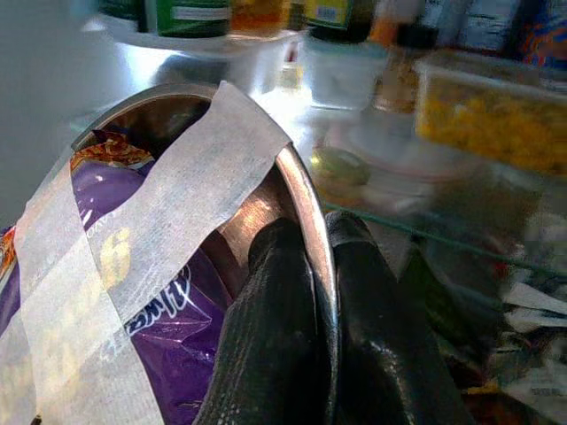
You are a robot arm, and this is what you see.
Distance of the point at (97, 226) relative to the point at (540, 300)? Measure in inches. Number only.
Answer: 12.0
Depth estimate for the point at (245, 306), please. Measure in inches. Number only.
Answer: 2.5
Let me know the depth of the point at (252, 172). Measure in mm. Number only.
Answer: 92
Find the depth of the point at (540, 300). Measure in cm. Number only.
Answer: 26.8
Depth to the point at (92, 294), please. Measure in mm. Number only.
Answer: 108
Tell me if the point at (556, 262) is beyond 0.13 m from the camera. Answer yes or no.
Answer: yes
